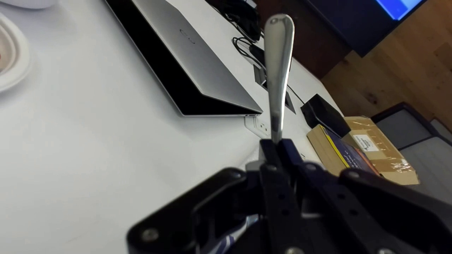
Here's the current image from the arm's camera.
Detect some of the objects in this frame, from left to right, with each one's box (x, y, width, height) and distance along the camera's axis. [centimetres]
- white bowl: [0, 13, 32, 78], 21.7 cm
- silver laptop: [105, 0, 157, 116], 34.4 cm
- black cable: [232, 37, 73, 68], 93.4 cm
- black box: [301, 94, 50, 44], 81.5 cm
- black monitor: [304, 0, 122, 56], 160.7 cm
- brown cardboard box: [307, 125, 72, 51], 62.0 cm
- brown cardboard box: [342, 117, 78, 68], 90.6 cm
- gray chair: [371, 103, 81, 101], 133.3 cm

